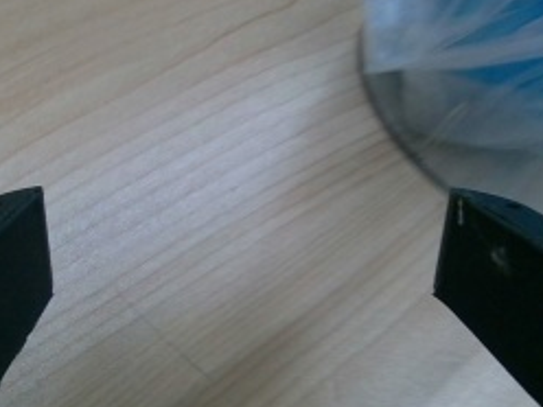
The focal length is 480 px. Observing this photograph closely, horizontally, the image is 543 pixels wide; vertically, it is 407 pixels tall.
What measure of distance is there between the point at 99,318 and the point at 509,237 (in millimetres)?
96

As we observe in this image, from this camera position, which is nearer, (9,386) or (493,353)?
(493,353)

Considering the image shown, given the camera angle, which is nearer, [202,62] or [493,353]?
[493,353]

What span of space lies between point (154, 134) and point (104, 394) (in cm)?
8.0

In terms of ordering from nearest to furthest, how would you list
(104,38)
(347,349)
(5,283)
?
(5,283) → (347,349) → (104,38)

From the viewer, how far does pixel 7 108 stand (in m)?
0.14

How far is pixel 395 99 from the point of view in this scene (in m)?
0.19

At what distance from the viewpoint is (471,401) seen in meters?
0.14

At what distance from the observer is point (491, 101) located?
148mm

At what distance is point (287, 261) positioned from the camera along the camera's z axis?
14.6cm

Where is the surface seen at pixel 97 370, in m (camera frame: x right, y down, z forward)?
(-0.044, 0.043, 0.117)

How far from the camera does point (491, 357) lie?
0.15 meters

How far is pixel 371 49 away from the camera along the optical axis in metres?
0.20

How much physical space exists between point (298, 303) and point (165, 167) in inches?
2.28

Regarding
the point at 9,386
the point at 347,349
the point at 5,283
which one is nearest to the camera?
the point at 5,283

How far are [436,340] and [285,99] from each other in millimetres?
92

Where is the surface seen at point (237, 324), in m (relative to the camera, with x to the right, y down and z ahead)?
(-0.010, 0.034, 0.133)

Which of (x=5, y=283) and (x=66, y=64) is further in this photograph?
(x=66, y=64)

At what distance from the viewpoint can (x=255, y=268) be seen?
0.14 meters

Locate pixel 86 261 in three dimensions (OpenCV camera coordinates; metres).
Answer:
(-0.052, 0.016, 0.128)

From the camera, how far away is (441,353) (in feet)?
0.48

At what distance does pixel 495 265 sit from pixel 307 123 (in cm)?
9.7
